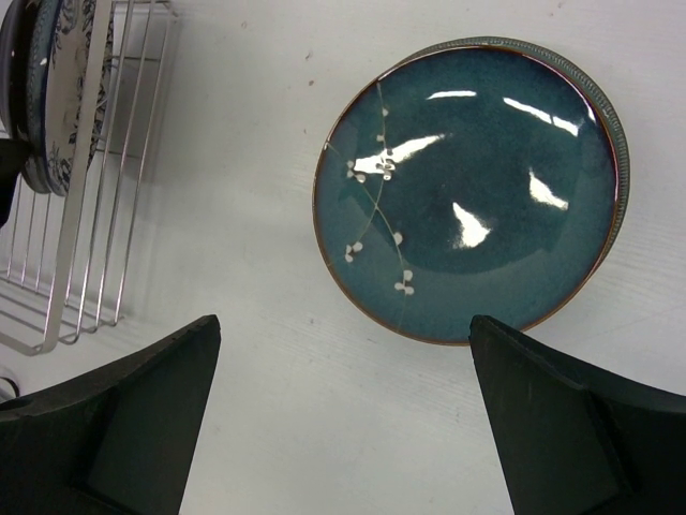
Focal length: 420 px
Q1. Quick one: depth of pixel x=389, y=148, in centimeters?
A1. 35 centimeters, roughly.

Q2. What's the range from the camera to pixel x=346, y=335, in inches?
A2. Estimated at 16 inches.

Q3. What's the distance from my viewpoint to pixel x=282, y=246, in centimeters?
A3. I'd say 42 centimeters.

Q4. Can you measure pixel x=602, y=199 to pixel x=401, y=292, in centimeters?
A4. 15 centimeters

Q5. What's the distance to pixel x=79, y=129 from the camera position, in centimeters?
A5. Roughly 37 centimeters from the viewpoint.

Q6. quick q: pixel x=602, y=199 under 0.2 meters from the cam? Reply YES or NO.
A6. NO

